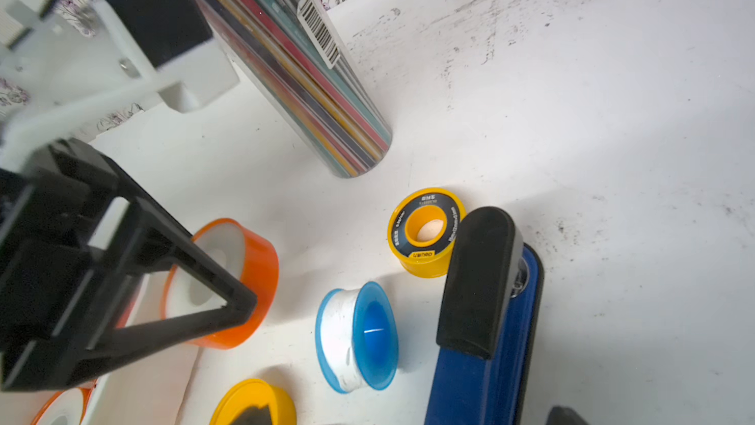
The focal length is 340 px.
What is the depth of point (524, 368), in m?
0.173
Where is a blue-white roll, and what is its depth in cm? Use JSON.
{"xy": [354, 318], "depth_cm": 17.3}
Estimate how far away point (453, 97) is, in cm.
29.7
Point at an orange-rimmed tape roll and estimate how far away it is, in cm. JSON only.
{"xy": [239, 250], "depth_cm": 20.0}
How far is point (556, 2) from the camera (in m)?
0.303
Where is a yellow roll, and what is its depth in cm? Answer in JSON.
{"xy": [433, 205], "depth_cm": 22.8}
